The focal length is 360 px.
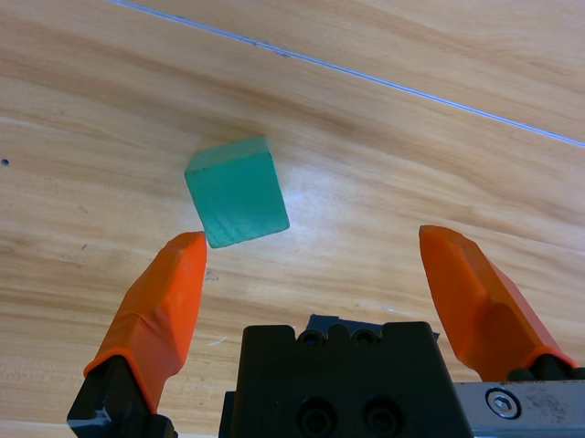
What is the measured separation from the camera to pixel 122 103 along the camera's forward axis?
182 millimetres

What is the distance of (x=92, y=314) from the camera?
0.229 m

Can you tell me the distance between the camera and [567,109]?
210mm

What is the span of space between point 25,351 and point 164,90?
0.195 meters

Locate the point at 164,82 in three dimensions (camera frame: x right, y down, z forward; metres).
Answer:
(-0.064, -0.071, 0.181)

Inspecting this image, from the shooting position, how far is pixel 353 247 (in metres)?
0.232

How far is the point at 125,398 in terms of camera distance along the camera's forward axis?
3.06 inches

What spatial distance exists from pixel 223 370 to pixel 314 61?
214 mm

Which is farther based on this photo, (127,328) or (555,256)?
(555,256)

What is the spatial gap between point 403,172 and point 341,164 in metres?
0.039

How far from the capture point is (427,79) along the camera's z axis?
195 millimetres

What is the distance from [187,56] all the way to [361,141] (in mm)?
102

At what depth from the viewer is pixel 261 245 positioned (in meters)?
0.223

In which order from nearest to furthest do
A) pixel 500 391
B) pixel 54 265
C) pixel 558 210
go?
1. pixel 500 391
2. pixel 54 265
3. pixel 558 210

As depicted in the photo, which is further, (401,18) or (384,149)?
(384,149)

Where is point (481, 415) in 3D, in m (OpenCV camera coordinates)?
(0.035, 0.036, 0.066)

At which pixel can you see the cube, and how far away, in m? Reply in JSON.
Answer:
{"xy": [236, 192], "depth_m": 0.166}

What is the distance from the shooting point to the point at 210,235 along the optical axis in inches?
6.80
